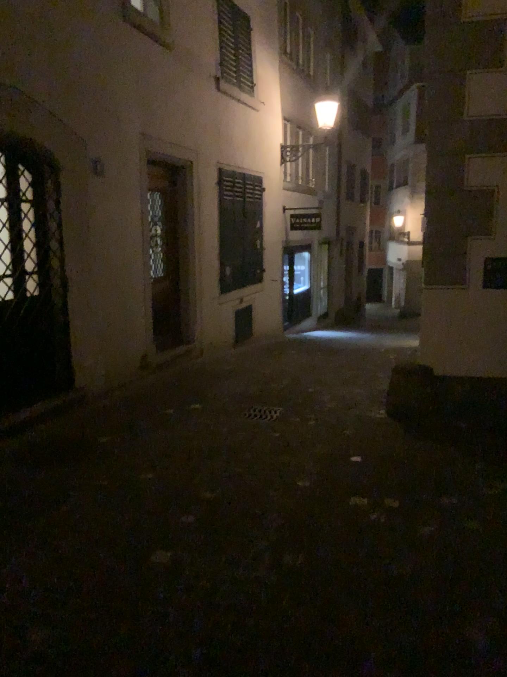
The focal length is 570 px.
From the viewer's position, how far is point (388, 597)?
2.49m

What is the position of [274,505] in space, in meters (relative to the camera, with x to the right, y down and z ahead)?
(0.14, 1.06, 3.45)

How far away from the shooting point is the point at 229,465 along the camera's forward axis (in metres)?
4.12

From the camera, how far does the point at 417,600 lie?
2449 mm

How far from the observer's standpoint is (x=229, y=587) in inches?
103

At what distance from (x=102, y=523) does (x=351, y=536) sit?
1398 mm

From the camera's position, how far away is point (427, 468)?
3.94 metres

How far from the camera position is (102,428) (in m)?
4.92

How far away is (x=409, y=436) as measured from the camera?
4.59 m

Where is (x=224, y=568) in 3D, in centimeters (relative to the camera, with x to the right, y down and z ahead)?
(-14, 116, 278)

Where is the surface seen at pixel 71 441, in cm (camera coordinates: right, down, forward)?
(-146, 89, 458)

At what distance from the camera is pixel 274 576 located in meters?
2.68

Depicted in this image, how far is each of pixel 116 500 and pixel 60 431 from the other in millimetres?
1510

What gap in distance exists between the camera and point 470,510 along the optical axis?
3.28 m

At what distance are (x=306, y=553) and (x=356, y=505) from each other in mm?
634
